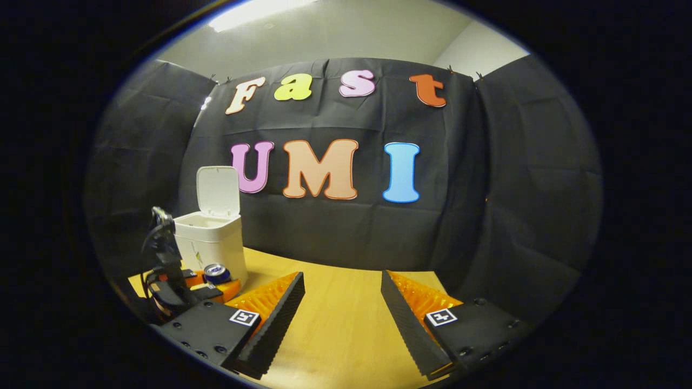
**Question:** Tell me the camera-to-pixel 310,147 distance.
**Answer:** 29.7 inches

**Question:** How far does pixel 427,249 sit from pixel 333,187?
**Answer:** 20.7 inches

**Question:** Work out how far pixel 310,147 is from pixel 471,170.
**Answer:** 29.9 inches

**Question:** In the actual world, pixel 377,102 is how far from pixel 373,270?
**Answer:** 34.9 inches

